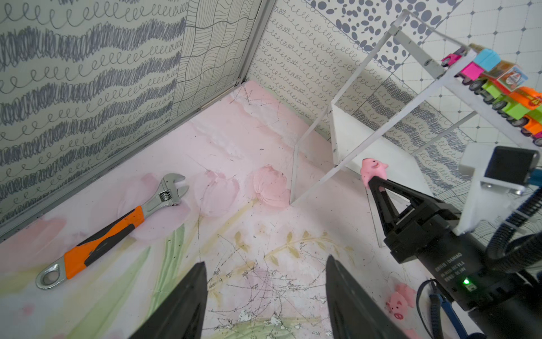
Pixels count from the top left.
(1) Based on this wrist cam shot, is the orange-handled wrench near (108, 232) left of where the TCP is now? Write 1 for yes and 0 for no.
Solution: 1
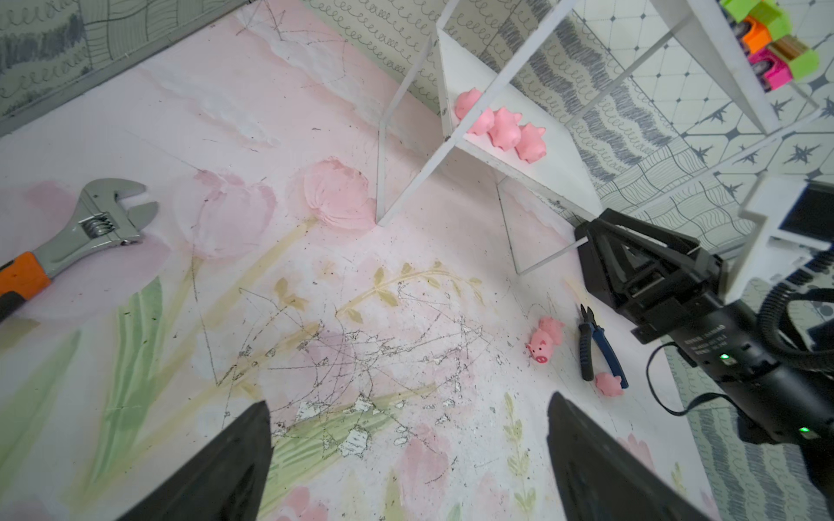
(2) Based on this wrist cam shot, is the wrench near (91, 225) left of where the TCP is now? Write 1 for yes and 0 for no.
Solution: 1
